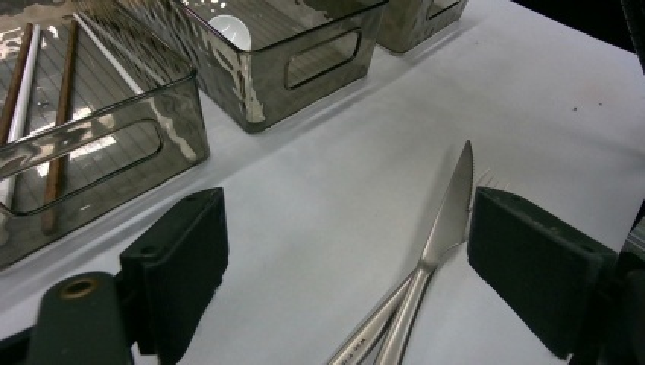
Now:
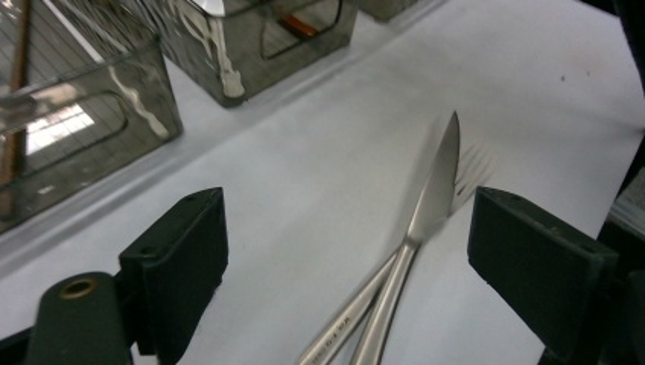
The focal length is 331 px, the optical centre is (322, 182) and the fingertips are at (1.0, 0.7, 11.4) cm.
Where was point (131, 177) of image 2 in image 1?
[161, 196]
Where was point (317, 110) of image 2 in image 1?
[335, 136]
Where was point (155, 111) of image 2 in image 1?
[186, 137]
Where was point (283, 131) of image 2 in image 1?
[303, 156]
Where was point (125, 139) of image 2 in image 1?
[158, 162]
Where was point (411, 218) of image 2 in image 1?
[426, 242]
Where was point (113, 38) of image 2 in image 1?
[150, 69]
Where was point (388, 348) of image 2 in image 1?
out of view
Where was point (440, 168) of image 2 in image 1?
[454, 194]
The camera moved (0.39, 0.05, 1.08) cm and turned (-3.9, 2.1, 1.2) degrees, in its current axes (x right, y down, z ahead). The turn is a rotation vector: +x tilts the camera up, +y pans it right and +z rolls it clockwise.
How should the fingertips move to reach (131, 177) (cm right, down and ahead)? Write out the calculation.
In image 1: (161, 196)
Lens distortion: small
Corrected for the turn = (161, 196) rotated by (3.9, -2.1, -1.2) degrees = (146, 177)
Disparity in x = 146 - 131 = 15 px
Pixels from centre = 146 - 322 = -176 px
Depth = (focal length * move right - pixels from centre * move ahead) / disparity = (331 * 0.39 - (-176) * 1.08) / 15 = (129.09 - (-190.08)) / 15 = 319.17 / 15 = 21.3 cm
Right of the camera = (x - centre x) * depth / focal length = (131 - 322) * 21.3 / 331 = -12.3 cm
Down from the camera = (y - centre y) * depth / focal length = (177 - 182) * 21.3 / 331 = -0.3 cm
From the fingertips = (right, down, depth) - fingertips = (-12.3, -0.3, 21.3) - (1.0, 0.7, 11.4) = (-13.3, -1.0, 9.9) cm
Between the fingers? no
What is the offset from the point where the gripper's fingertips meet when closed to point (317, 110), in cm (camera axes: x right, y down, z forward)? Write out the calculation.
In image 1: (335, 136)
Lens distortion: small
Corrected for the turn = (335, 136) rotated by (3.9, -2.1, -1.2) degrees = (322, 113)
Disparity in x = 322 - 317 = 5 px, too small to triangulate
Estimated depth: about 27.0 cm
Right of the camera = (x - centre x) * depth / focal length = (317 - 322) * 27.0 / 331 = -0.4 cm
Down from the camera = (y - centre y) * depth / focal length = (110 - 182) * 27.0 / 331 = -5.9 cm
From the fingertips = (right, down, depth) - fingertips = (-0.4, -5.9, 27.0) - (1.0, 0.7, 11.4) = (-1.4, -6.6, 15.6) cm
Between the fingers? no
